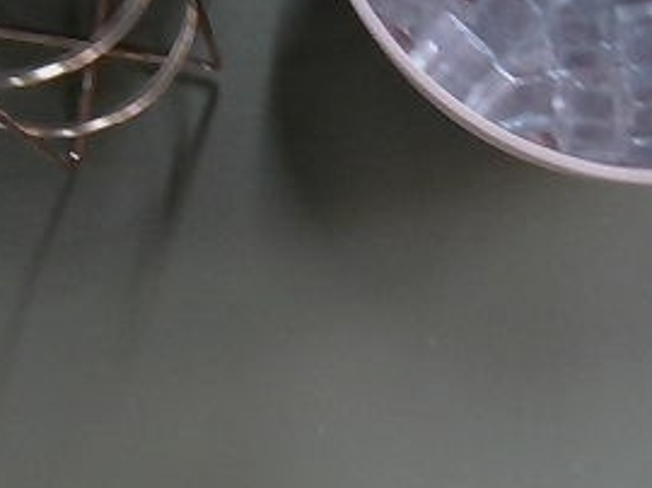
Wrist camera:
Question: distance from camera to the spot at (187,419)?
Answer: approximately 39.0 cm

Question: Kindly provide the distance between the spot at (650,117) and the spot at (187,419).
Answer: approximately 18.6 cm

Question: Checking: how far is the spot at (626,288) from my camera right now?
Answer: approximately 39.3 cm

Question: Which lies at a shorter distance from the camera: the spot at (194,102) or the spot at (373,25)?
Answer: the spot at (373,25)

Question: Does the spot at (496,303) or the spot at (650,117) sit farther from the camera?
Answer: the spot at (496,303)

